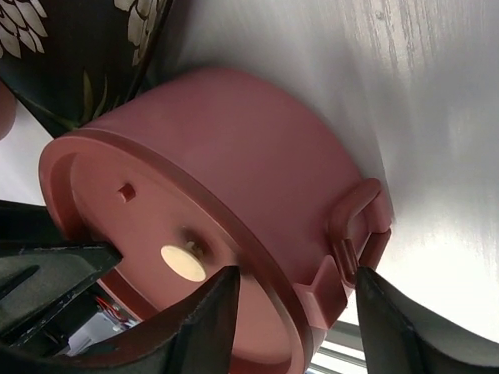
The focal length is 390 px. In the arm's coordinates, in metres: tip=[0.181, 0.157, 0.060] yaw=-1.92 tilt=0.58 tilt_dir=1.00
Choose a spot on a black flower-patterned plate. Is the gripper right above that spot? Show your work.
Black flower-patterned plate: at (69, 42)
Where the gripper would land: (296, 273)
Offset right in the image ≈ -0.167 m
Offset up in the image ≈ 0.046 m
Image right, in the arm's axes = (cos(yaw), sin(yaw)) = (cos(-1.92), sin(-1.92)) = (-0.342, -0.940)
Image up, in the arm's axes = (-sin(yaw), cos(yaw)) = (0.940, -0.342)
Move = offset right · image right + offset up · image up = -0.167 · (-0.342, -0.940) + 0.046 · (0.940, -0.342) = (0.100, 0.141) m
New position = tip + move = (0.181, 0.157) + (0.100, 0.141) = (0.281, 0.298) m
Length of the move = √(0.100² + 0.141²) = 0.173 m
Lined up (within 0.02 m)? 0.173 ≥ 0.02, so no
